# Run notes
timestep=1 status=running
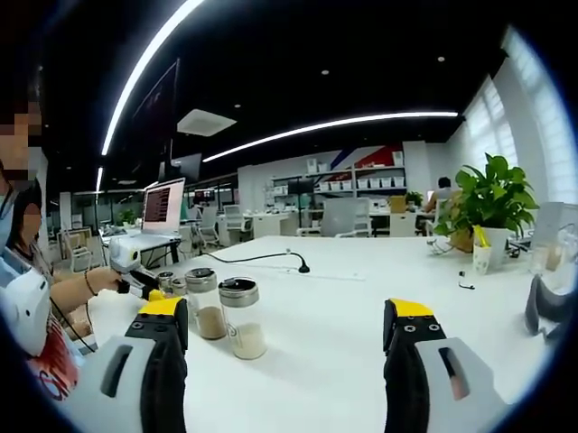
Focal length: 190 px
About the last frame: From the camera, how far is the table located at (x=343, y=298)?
Approximately 40.7 cm.
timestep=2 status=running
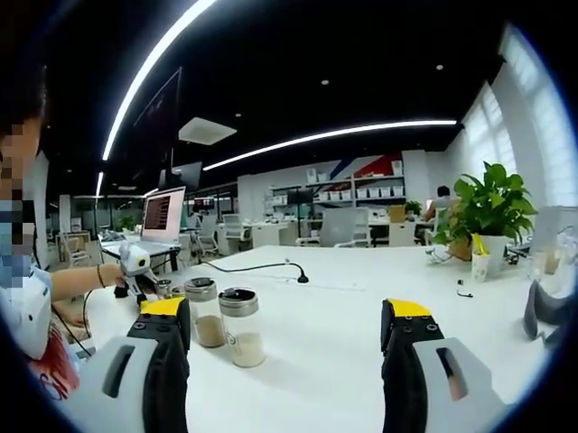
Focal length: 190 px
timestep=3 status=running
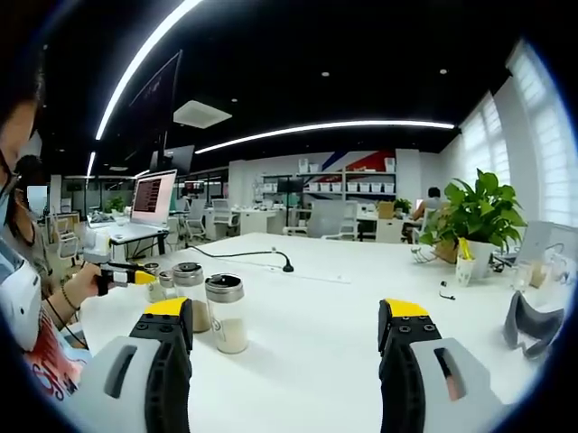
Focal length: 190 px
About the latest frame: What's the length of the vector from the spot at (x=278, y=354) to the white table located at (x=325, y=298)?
Approximately 22.1 cm.
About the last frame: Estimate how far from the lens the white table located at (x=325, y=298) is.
Approximately 43.3 cm.
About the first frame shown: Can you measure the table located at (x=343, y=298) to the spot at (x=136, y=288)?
Approximately 47.8 cm.
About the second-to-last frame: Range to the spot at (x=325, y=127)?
Approximately 358.4 cm.
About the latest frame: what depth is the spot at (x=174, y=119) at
Approximately 278.5 cm.
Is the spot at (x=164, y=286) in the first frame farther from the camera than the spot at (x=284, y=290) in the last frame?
No.
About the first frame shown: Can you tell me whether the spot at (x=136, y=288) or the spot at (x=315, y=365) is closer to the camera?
The spot at (x=315, y=365).
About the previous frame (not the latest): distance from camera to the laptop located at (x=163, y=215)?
Approximately 75.0 cm.
